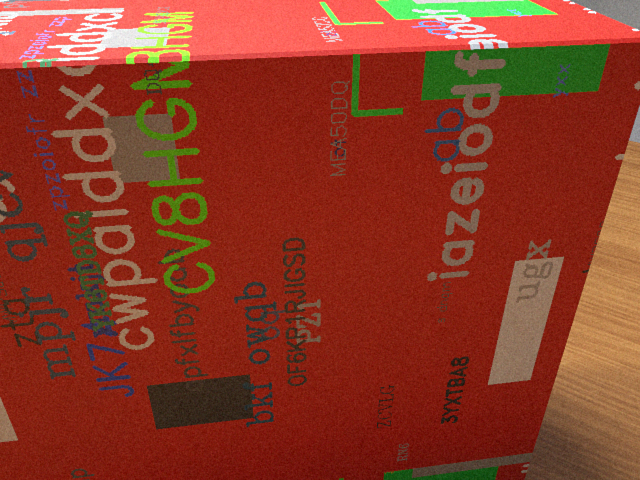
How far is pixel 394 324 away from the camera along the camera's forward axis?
161 millimetres

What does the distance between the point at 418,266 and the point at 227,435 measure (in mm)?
76

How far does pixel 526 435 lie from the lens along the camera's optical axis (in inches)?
7.74

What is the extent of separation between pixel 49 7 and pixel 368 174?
0.091 m

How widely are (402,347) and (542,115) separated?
0.071 metres

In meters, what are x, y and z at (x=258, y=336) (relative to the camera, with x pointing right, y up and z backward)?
(-0.016, -0.025, -0.156)

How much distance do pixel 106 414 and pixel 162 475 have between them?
3.1 centimetres

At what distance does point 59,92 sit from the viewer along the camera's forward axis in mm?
114

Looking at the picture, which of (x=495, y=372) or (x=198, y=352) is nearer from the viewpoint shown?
(x=198, y=352)

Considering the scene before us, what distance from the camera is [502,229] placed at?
0.149 m

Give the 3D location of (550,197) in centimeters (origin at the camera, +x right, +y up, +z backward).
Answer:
(5.6, 1.0, -14.6)

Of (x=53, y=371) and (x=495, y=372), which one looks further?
(x=495, y=372)

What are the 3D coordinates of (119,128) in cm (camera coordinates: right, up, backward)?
(-4.0, 2.2, -12.0)

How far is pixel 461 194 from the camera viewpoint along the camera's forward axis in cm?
14.1

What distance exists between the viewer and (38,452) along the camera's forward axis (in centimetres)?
16.6

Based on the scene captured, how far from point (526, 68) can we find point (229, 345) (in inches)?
3.83

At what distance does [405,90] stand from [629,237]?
0.275 m

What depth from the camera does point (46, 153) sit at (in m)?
0.121

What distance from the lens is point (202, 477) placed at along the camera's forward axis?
183 mm

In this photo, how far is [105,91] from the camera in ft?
0.379
